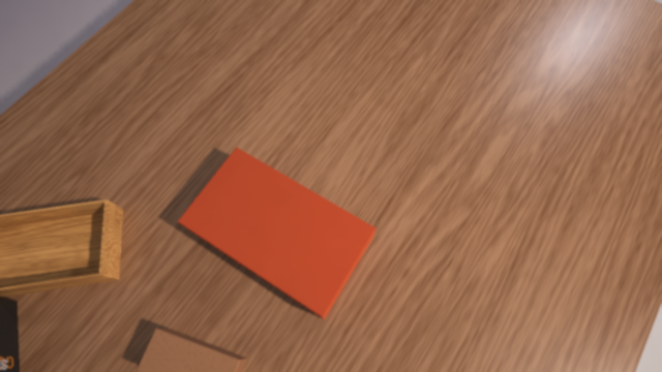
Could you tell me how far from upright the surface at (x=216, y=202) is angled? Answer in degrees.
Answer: 90
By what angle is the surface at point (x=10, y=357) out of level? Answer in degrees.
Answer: 90
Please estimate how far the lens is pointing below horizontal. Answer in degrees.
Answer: 69
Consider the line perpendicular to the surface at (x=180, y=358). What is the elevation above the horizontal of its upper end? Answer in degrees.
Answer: 90
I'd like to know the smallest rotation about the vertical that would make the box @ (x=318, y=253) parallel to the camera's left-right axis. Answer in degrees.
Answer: 32
